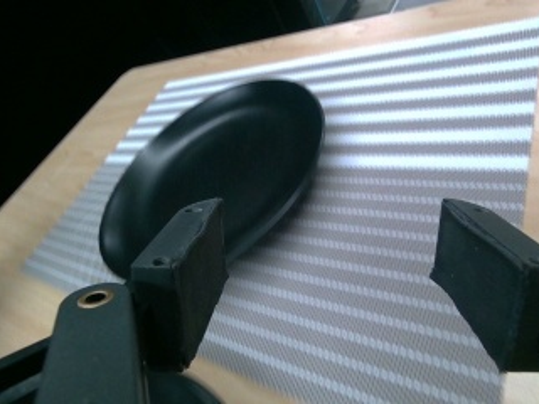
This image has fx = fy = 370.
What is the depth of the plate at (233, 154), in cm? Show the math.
True size ≈ 21.2 cm
Opposite edges: (115, 273), (309, 92)
Size in pixels = √((309 - 115)² + (273 - 92)²) = 265 px
Distance from the camera = focal length × true size / size in pixels = 370 × 21.2 / 265 = 29.6 cm
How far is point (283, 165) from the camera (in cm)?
28.5
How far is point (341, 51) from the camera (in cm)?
36.5
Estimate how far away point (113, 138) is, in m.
0.486
